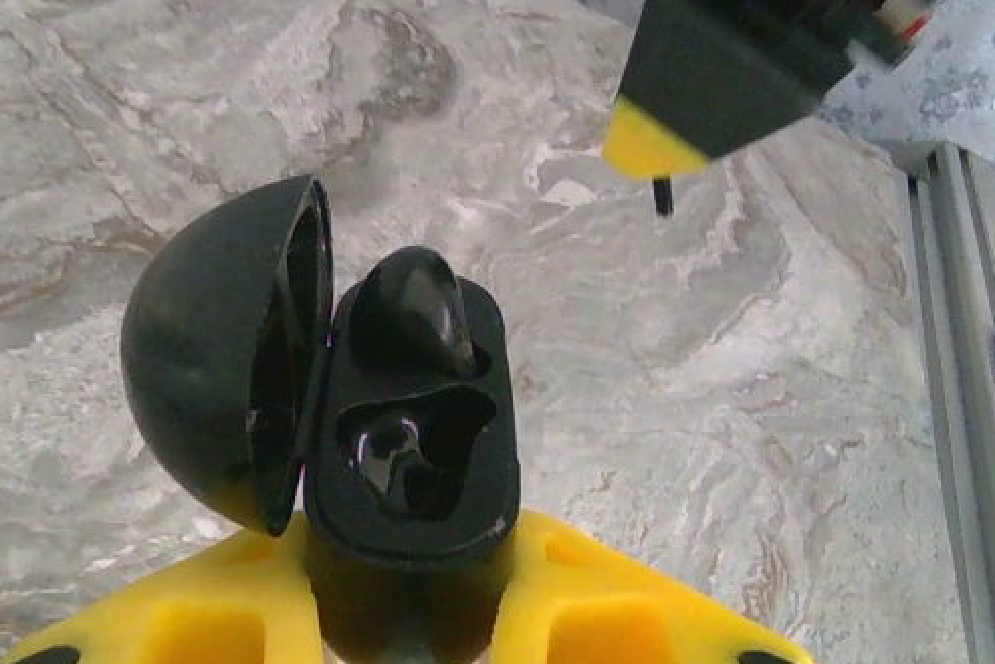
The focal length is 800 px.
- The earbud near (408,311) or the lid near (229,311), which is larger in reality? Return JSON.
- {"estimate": "lid"}
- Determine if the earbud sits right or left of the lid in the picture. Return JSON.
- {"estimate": "right"}
